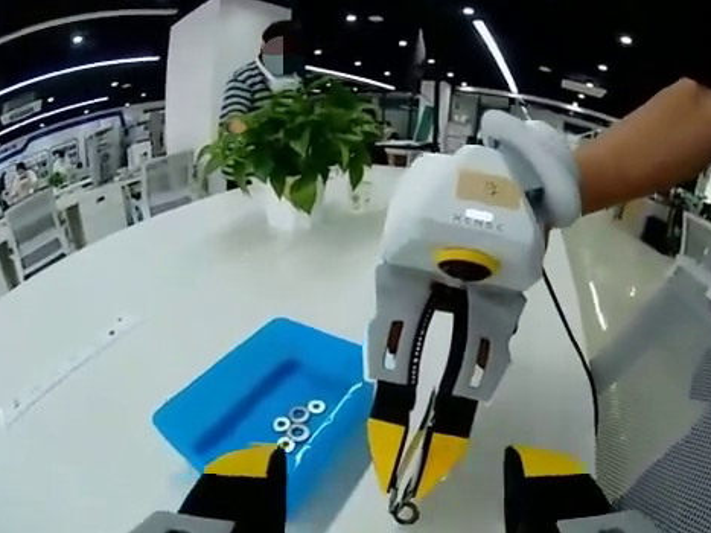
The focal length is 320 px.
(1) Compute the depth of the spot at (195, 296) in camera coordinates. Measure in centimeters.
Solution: Approximately 46.1cm.
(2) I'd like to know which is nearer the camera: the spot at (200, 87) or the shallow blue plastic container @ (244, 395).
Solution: The shallow blue plastic container @ (244, 395).
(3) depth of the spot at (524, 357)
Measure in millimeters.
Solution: Approximately 333mm.
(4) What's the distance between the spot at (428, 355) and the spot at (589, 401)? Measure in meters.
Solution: Approximately 0.196m.
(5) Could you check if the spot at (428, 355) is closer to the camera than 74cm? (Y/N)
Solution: Y.
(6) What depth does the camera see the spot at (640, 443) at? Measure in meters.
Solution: Approximately 0.181m.
